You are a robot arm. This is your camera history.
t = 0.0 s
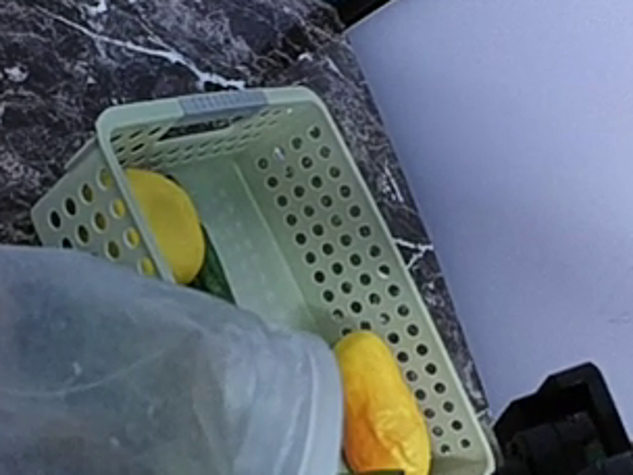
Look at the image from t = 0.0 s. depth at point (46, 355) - 24 centimetres.
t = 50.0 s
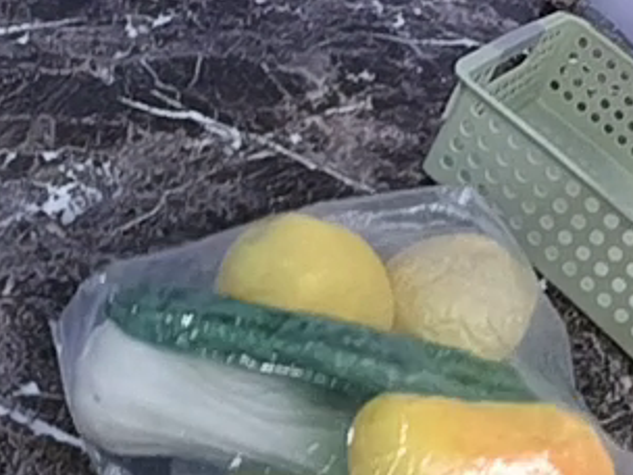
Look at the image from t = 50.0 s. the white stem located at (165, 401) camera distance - 24 centimetres.
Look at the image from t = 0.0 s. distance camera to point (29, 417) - 23 centimetres.
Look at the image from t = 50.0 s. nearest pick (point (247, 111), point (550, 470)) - Point (550, 470).
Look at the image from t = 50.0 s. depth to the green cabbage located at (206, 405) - 24 centimetres.
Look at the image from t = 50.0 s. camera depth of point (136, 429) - 24 centimetres.
